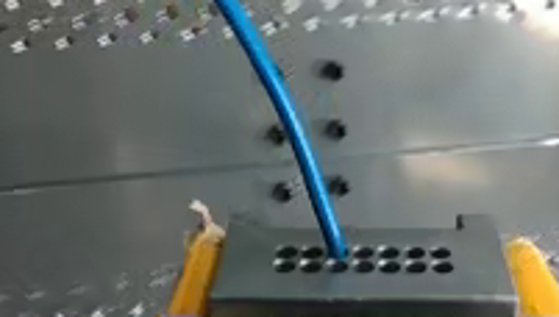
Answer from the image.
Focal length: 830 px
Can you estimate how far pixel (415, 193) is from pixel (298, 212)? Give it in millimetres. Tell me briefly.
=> It's about 62 millimeters.
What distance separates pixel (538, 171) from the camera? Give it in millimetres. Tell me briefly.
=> I'd say 436 millimeters.
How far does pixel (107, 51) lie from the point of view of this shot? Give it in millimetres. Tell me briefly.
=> The depth is 415 millimeters.
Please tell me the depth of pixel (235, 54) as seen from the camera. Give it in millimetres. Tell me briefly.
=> That's 416 millimeters.
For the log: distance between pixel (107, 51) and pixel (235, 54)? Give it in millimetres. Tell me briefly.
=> Approximately 61 millimeters.
